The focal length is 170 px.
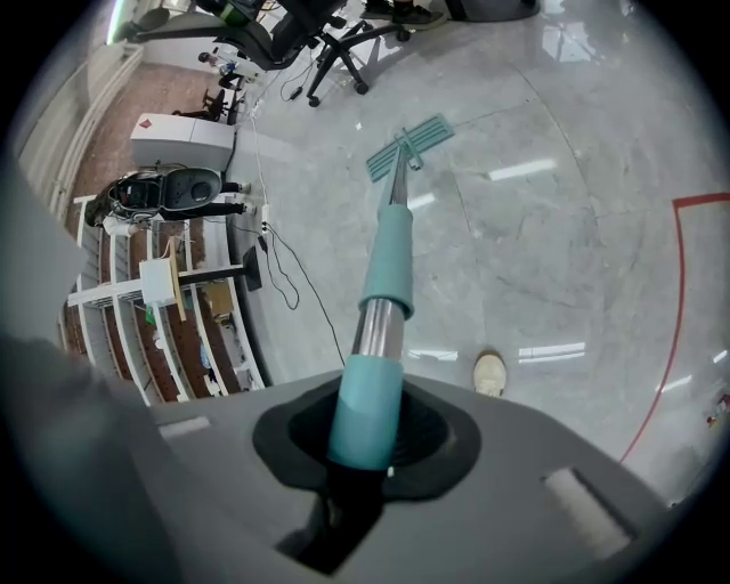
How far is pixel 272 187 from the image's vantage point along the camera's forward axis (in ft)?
3.285

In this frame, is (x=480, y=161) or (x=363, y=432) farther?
(x=480, y=161)

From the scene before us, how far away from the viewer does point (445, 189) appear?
0.442 metres

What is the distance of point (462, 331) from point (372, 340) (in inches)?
19.92

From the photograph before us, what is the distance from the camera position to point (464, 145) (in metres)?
0.374

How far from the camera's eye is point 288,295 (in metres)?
1.054

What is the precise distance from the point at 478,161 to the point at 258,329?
203.4cm

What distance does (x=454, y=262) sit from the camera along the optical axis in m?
0.472

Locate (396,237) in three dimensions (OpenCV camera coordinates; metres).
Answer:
(0.017, -0.034, 0.109)

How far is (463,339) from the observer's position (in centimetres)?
49.1

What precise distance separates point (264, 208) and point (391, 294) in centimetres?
138.2

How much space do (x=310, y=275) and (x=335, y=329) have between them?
310mm

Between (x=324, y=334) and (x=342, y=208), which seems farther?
(x=324, y=334)

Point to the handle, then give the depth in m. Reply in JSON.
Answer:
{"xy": [382, 284], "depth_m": 0.096}

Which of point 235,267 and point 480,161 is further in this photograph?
point 235,267

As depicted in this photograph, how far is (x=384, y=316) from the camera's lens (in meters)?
0.089

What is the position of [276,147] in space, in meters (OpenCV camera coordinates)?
(-0.670, -1.007, 0.918)

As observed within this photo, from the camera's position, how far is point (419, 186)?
484 millimetres
